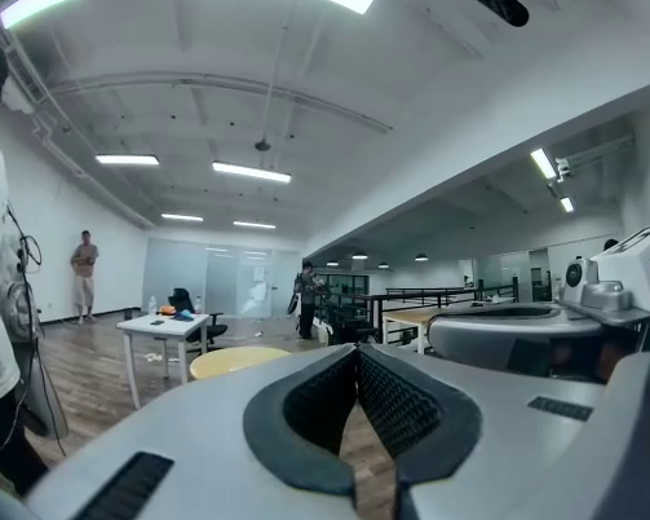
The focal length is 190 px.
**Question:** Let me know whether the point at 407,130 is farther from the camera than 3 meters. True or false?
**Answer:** False

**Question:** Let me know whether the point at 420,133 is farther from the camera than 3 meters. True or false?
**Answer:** False

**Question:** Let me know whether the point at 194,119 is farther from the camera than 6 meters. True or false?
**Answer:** False

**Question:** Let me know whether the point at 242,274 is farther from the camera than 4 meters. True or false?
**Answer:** True

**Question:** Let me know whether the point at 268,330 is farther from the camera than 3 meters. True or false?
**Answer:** True

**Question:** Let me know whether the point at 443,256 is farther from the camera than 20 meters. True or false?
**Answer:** False

